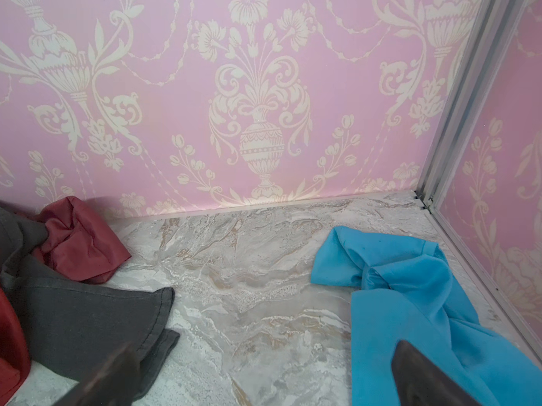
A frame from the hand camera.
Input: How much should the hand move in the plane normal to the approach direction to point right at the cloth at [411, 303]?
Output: The gripper should go 16.1 cm right and 12.2 cm down.
